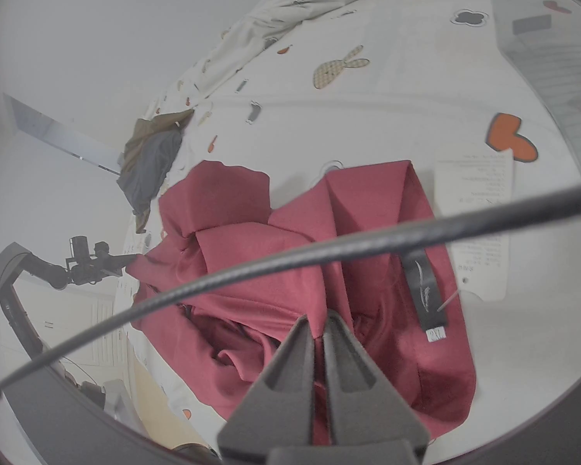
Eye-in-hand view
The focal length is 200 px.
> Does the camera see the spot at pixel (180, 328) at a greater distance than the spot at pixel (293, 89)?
No.
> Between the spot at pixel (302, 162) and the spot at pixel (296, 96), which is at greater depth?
The spot at pixel (296, 96).
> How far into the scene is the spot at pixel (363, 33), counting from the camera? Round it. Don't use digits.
Nineteen centimetres.
